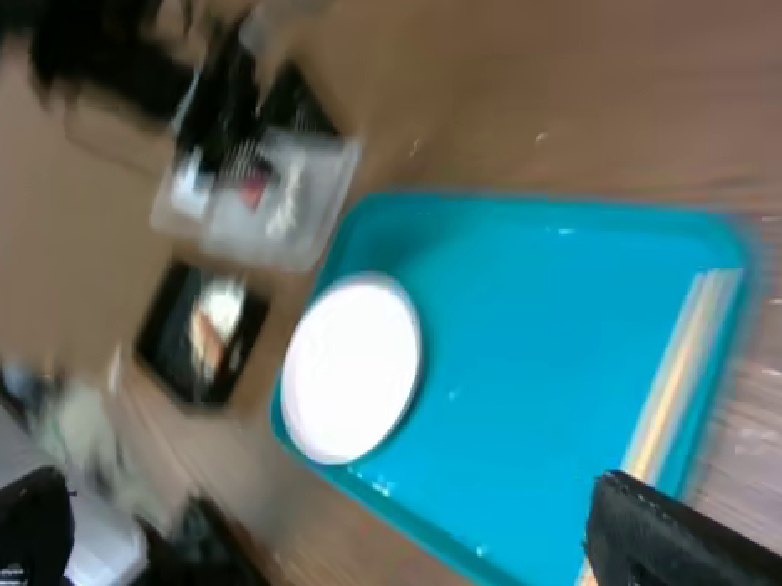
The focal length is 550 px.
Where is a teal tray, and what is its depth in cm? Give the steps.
Location: (543, 282)
Opposite edges: (392, 525), (570, 201)
Size in the image = sqrt((570 - 392)^2 + (525 - 201)^2) = 370 px
True size ≈ 32.5 cm
Distance = focal length * true size / size in the image = 550 * 32.5 / 370 = 48.3 cm
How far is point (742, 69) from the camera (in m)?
0.407
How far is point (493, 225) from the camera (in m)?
0.523
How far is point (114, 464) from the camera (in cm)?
91.1
